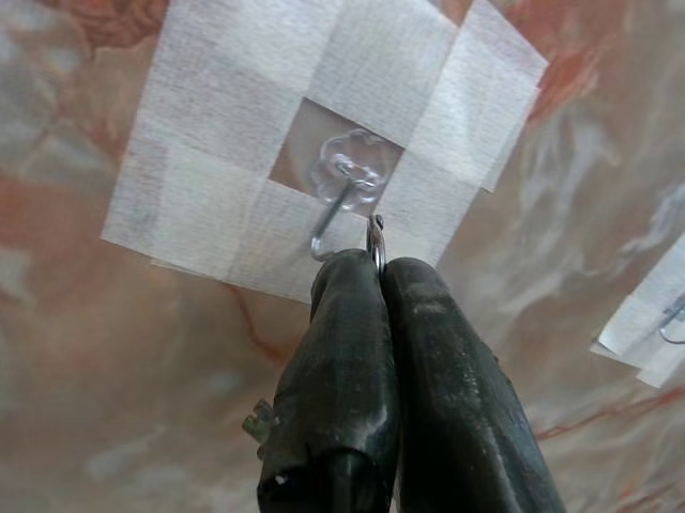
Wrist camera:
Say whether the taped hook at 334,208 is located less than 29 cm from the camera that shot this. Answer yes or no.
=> yes
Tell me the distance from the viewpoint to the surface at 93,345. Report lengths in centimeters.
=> 11.5 cm
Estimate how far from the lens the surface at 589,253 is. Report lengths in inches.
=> 7.2 in
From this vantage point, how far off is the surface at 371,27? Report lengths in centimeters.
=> 10.5 cm
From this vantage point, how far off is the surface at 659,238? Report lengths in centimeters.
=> 19.8 cm
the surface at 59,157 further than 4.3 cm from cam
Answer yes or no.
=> yes
